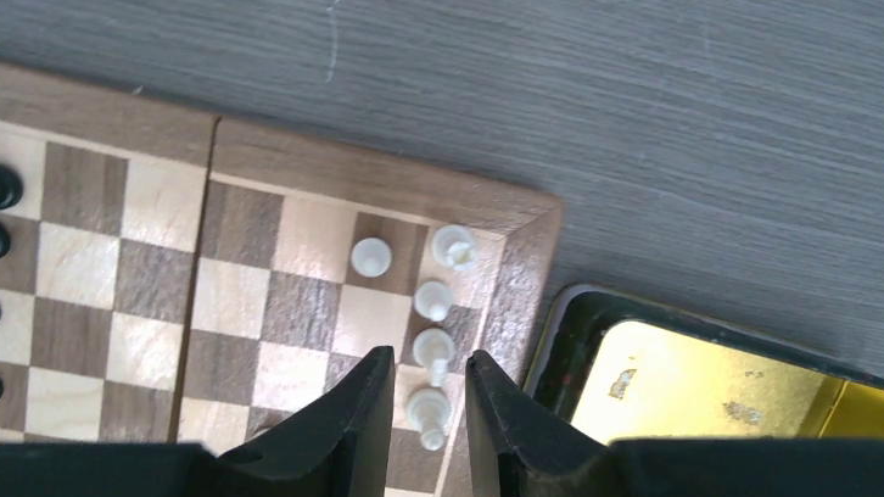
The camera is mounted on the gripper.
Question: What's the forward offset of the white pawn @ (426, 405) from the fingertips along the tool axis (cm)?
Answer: 3 cm

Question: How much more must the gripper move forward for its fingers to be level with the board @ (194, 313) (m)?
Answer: 0.05 m

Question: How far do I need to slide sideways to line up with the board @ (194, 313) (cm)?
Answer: left 10 cm

